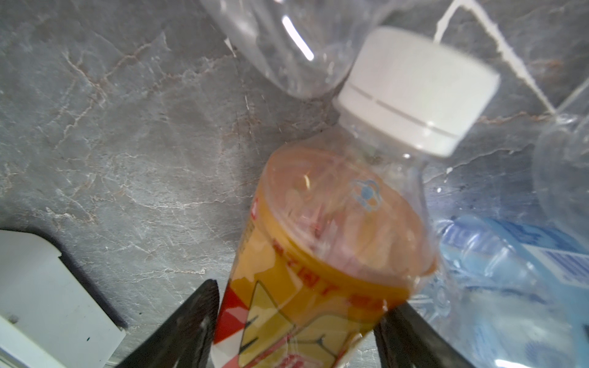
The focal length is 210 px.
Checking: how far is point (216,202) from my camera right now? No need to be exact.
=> Its depth is about 12 cm.
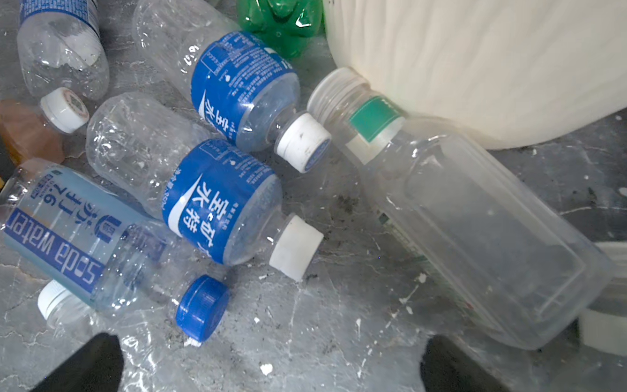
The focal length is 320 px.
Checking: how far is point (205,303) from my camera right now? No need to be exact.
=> Its depth is about 17 cm.
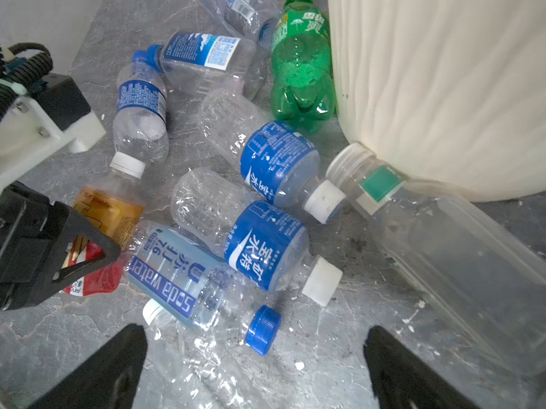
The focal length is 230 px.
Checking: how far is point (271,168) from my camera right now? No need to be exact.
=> Its depth is about 19 cm.
